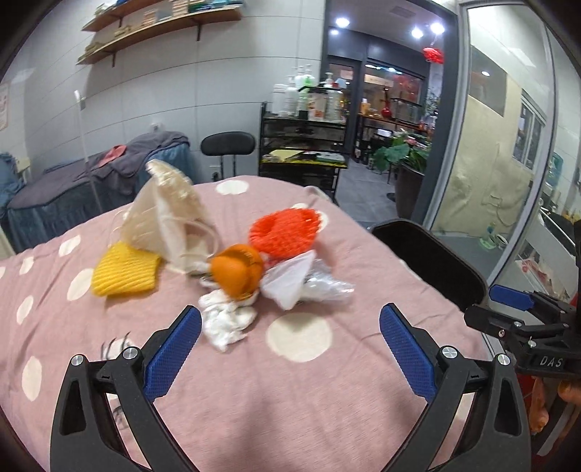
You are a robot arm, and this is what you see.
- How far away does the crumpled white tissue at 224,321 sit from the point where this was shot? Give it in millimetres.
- 207 mm.
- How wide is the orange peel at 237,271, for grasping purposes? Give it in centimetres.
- 5.8 cm.
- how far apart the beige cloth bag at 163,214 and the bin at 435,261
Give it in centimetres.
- 56.2 cm.
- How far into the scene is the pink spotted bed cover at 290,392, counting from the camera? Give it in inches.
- 6.0 in.
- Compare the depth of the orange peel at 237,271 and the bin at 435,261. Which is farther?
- The bin.
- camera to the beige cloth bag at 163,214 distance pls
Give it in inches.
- 8.5 in.
